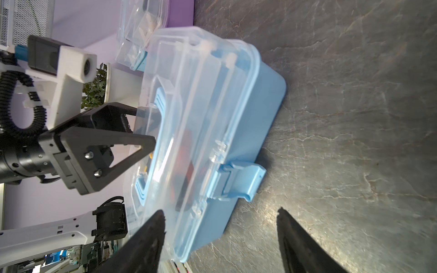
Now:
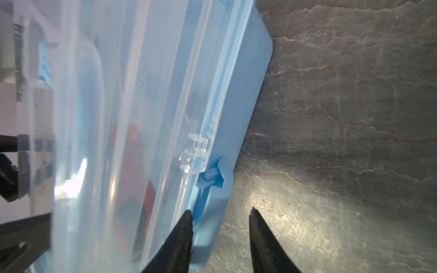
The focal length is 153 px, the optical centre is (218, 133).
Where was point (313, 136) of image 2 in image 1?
[277, 123]
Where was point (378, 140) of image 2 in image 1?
[308, 120]
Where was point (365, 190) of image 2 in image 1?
[304, 153]
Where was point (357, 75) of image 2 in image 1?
[296, 85]
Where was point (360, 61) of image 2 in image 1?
[296, 77]
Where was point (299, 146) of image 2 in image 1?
[270, 131]
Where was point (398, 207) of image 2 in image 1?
[321, 160]
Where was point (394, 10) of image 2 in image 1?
[310, 48]
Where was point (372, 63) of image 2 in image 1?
[302, 77]
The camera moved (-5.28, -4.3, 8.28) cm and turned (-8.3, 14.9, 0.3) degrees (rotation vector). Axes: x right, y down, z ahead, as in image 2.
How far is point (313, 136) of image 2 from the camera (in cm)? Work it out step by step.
Same point in image 1: (277, 123)
Lens distortion: small
Corrected for the turn = (277, 123) rotated by (8.3, -14.9, -0.3) degrees = (235, 101)
Shift in x = 235 - 313 = -78 px
Pixels from centre = 235 - 218 = 17 px
Depth = (focal length × move right - pixels from centre × move ahead) / shift = (153 × (-5.28) - 17 × 8.28) / (-78) = (-807.84 - 140.76) / (-78) = -948.6 / (-78) = 12.2 cm
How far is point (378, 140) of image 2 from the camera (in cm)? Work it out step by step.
Same point in image 1: (308, 120)
Lens distortion: small
Corrected for the turn = (308, 120) rotated by (8.3, -14.9, -0.3) degrees = (262, 99)
Shift in x = 262 - 378 = -116 px
Pixels from centre = 262 - 218 = 44 px
Depth = (focal length × move right - pixels from centre × move ahead) / shift = (153 × (-5.28) - 44 × 8.28) / (-116) = (-807.84 - 364.32) / (-116) = -1172.16 / (-116) = 10.1 cm
